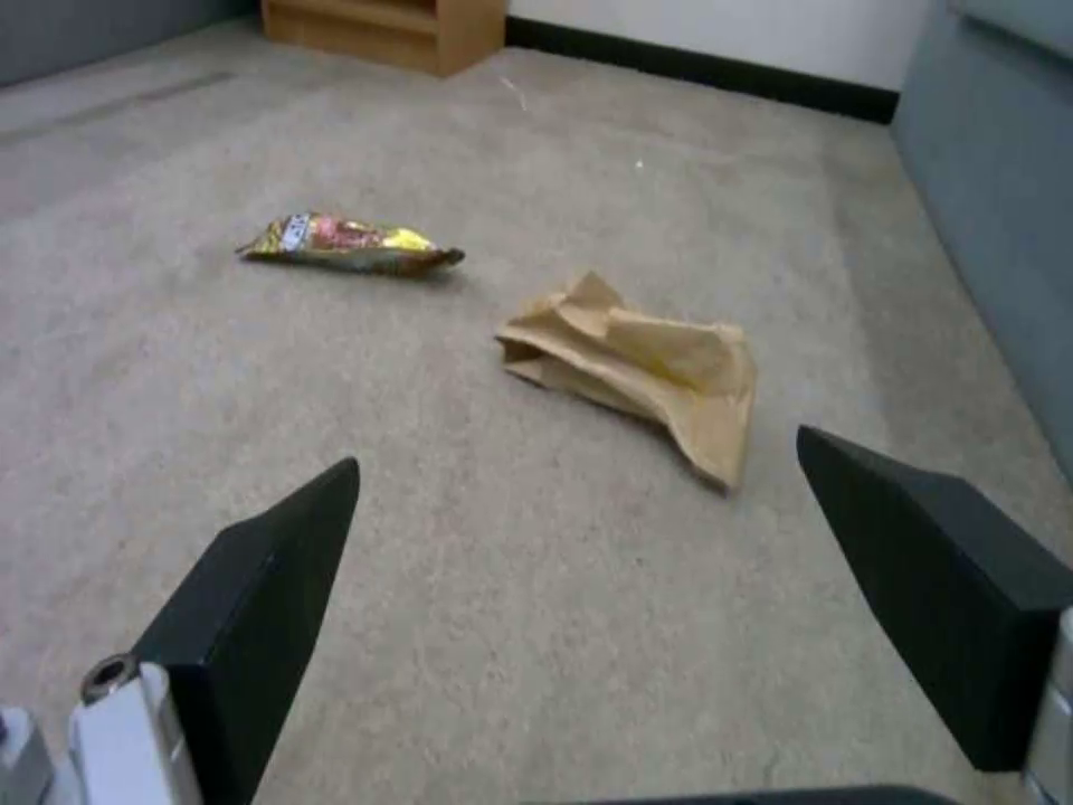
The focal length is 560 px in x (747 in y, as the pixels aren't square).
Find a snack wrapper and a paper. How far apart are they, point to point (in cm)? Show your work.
Snack wrapper: pixel (311, 238), depth ≈ 50.9 cm
Paper: pixel (683, 376), depth ≈ 36.5 cm
Gap across the image ≈ 32.0 cm
Depth gap = 50.9 − 36.5 = 14.4 cm
Distance = √(gap across the image² + depth gap²) = √(32.0² + 14.4²) = 35.1 cm
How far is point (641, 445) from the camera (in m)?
0.379
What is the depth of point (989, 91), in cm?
60.1
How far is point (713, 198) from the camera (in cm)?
71.7
